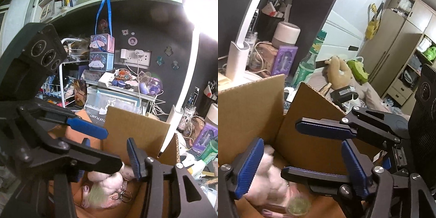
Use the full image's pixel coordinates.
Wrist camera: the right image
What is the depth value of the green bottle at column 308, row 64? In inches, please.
15.6 in
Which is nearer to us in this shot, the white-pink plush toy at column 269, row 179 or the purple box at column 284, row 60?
the white-pink plush toy
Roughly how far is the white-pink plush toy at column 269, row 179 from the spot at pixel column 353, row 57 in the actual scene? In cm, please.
180.3 cm
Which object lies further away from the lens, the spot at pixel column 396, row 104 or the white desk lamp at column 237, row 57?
the spot at pixel column 396, row 104
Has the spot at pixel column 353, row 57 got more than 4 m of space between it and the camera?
no
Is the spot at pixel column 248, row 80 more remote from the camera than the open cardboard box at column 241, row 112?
yes
